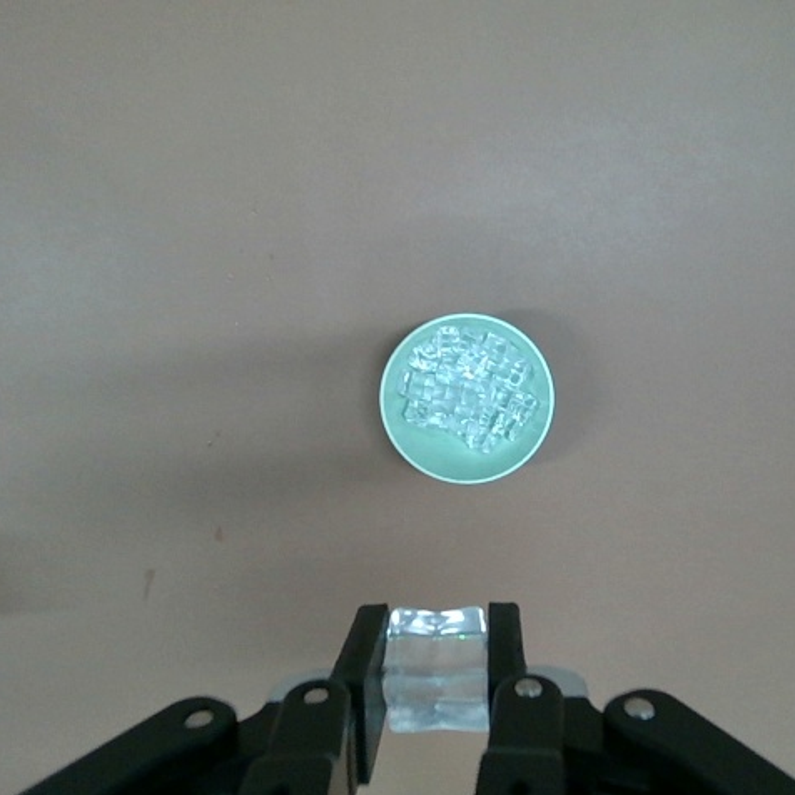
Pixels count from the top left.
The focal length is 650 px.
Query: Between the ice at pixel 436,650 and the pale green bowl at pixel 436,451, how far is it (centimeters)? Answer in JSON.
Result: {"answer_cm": 39}
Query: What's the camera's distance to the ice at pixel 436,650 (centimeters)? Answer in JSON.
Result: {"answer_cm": 14}
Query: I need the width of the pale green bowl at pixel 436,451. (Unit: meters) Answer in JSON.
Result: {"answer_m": 0.14}
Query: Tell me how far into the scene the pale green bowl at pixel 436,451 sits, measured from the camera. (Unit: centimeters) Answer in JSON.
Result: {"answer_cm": 53}
